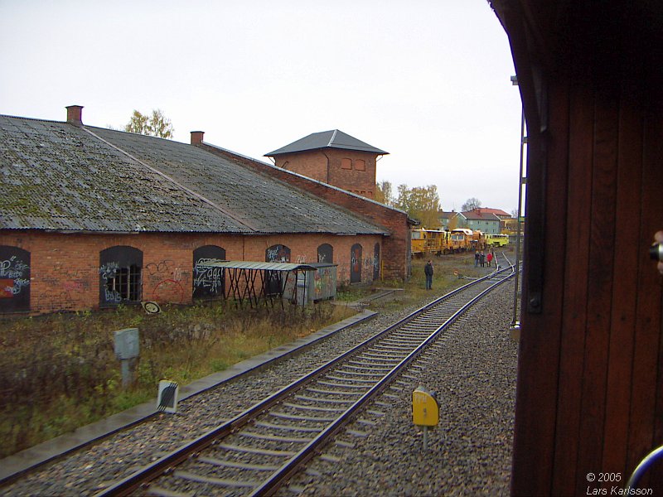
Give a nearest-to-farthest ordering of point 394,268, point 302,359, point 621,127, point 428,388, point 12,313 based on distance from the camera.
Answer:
point 621,127
point 428,388
point 302,359
point 12,313
point 394,268

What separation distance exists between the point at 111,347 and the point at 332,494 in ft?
23.9

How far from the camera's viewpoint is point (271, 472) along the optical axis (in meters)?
5.79

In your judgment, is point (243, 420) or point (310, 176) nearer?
point (243, 420)

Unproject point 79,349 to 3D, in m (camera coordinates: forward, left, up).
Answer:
(10.64, 5.18, -2.09)

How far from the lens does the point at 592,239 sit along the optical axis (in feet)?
10.6

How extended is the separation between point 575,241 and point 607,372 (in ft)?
2.72

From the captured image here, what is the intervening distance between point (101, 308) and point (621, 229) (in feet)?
50.6

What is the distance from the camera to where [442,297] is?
21.7 metres

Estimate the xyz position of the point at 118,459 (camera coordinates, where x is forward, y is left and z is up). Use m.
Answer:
(6.12, 2.53, -2.50)

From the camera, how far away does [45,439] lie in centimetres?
659

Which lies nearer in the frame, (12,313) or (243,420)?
(243,420)

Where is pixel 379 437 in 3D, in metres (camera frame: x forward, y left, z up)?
(6.77, -0.62, -2.48)

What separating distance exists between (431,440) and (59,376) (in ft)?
19.1

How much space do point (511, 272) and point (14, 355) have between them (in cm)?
3331

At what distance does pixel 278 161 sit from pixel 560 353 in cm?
3854

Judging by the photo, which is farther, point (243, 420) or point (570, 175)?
point (243, 420)

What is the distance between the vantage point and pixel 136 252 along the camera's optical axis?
16.4 meters

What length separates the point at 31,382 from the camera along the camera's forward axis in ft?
25.6

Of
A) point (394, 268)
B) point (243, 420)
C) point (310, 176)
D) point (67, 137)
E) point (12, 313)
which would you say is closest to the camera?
point (243, 420)

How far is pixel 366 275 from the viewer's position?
27.4 m

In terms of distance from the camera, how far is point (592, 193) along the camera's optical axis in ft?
10.6

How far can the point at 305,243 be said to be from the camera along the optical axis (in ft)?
75.0
